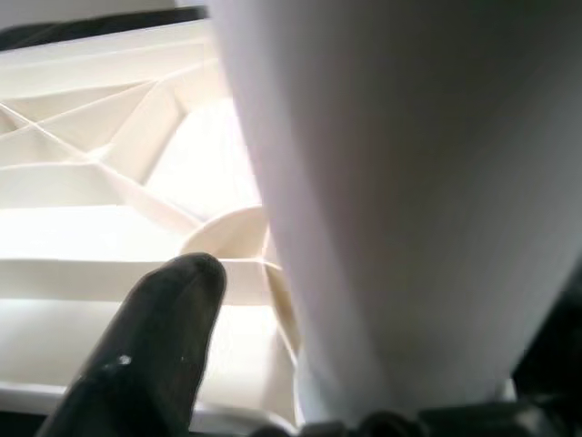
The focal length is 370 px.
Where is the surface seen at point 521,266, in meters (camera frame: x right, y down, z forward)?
(0.039, 0.009, 0.063)

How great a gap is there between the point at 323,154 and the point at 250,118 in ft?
0.052

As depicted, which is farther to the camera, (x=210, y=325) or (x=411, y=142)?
(x=210, y=325)

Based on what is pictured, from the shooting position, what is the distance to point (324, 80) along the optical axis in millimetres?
49

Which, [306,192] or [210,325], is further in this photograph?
[210,325]

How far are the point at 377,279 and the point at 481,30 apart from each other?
0.134 ft

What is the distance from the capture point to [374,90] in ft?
0.157

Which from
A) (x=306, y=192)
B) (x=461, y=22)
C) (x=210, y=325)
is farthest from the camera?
(x=210, y=325)

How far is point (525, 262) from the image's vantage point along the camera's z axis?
63 millimetres

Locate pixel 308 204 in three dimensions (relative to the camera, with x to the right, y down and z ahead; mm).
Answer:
(3, -2, 63)

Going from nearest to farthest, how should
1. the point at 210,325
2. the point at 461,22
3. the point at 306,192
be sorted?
the point at 461,22, the point at 306,192, the point at 210,325

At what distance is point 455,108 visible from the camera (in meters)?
0.046

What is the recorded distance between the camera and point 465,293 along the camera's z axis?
6.5 centimetres

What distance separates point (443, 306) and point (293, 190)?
3.4cm

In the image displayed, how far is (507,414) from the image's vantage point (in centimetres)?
5.1

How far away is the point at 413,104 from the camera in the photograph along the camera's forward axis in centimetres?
4.7

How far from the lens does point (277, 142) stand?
6.0 centimetres

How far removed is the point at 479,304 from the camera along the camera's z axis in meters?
0.067

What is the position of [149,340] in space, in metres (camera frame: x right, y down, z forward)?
(-0.025, 0.022, 0.063)

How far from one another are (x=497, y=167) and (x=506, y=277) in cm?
2.3

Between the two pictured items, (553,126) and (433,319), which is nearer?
(553,126)
